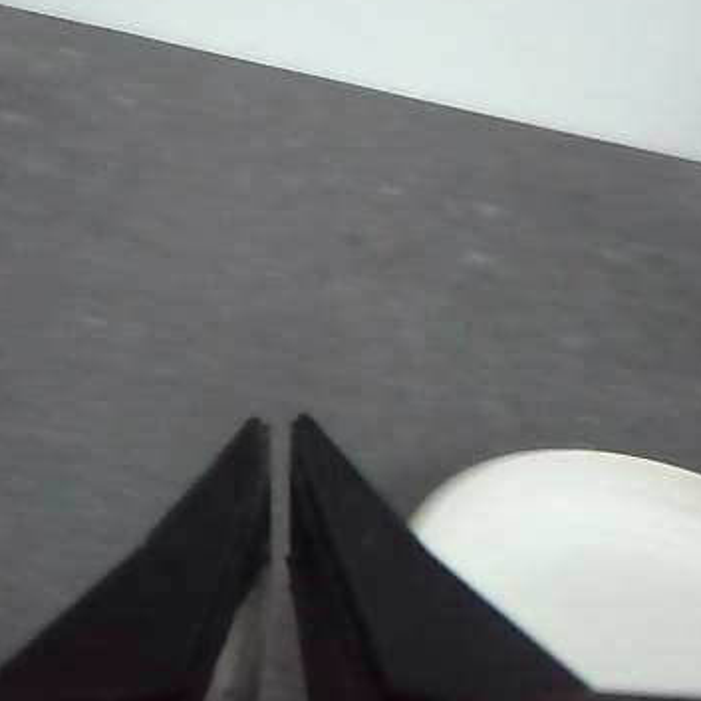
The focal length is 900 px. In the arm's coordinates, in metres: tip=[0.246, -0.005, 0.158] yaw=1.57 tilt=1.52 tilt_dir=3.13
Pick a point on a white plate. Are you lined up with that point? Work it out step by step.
White plate: at (664, 586)
Going straight down, the gripper lands: below the picture
Gap right in the picture: about 0.166 m
Gap up in the picture: about 0.139 m
Picture right, in the arm's axes = (cos(yaw), sin(yaw)) = (cos(1.57), sin(1.57)) = (0.001, 1.000)
Picture up, in the arm's axes = (-sin(yaw), cos(yaw)) = (-1.000, 0.001)
Move = gap right * picture right + gap up * picture up = 0.166 * (0.001, 1.000) + 0.139 * (-1.000, 0.001) = (-0.139, 0.166) m
Target = tip + move = (0.246, -0.005) + (-0.139, 0.166) = (0.107, 0.161) m
Length of the move = sqrt((-0.139)^2 + 0.166^2) = 0.217 m
Lined up (within 0.02 m)? 0.217 >= 0.02, so no
